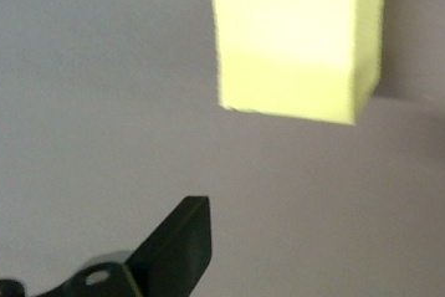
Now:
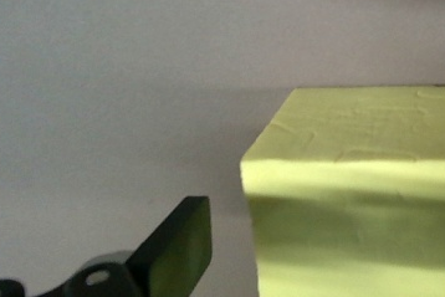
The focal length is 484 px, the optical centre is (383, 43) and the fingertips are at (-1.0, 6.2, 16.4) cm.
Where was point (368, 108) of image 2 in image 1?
out of view
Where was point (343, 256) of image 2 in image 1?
[278, 55]
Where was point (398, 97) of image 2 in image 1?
out of view
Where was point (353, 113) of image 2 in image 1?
out of view
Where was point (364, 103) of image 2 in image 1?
out of view
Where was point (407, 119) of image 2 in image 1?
out of view
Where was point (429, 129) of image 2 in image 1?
out of view
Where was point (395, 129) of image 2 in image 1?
out of view
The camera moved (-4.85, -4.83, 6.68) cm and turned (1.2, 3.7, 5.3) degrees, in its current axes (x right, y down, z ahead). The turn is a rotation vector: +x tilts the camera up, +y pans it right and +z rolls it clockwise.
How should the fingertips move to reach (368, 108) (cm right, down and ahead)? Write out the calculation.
Same point in image 1: out of view, so can't triangulate
Estimated depth ≈ 17.3 cm
Right of the camera = (x − centre x) × depth ÷ focal length = (368 − 383) × 17.3 ÷ 484 = -0.5 cm
Down from the camera = (y − centre y) × depth ÷ focal length = (108 − 43) × 17.3 ÷ 484 = 2.3 cm
From the fingertips = (right, down, depth) − fingertips = (-0.5, 2.3, 17.3) − (-1.0, 6.2, 16.4) = (0.5, -3.9, 0.9) cm
Would the fingertips close on that exact spot? no
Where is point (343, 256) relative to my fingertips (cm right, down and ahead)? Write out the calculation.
Same point in image 1: (278, 55)
Lens distortion: small
Without the rotation = (278, 55) rotated by (-1.2, -3.7, -5.3) degrees = (247, 77)
Shift in y = 77 − 256 = -179 px
Pixels from centre = 77 − 43 = 34 px
Depth = (focal length × move down − pixels from centre × move ahead) ÷ shift = (484 × (-4.83) − 34 × 6.68) ÷ (-179) = (-2337.72 − 227.12) ÷ (-179) = -2564.84 ÷ (-179) = 14.3 cm
Right of the camera = (x − centre x) × depth ÷ focal length = (343 − 383) × 14.3 ÷ 484 = -1.2 cm
Down from the camera = (y − centre y) × depth ÷ focal length = (256 − 43) × 14.3 ÷ 484 = 6.3 cm
From the fingertips = (right, down, depth) − fingertips = (-1.2, 6.3, 14.3) − (-1.0, 6.2, 16.4) = (-0.2, 0.1, -2.1) cm
Would the fingertips close on that exact spot? yes
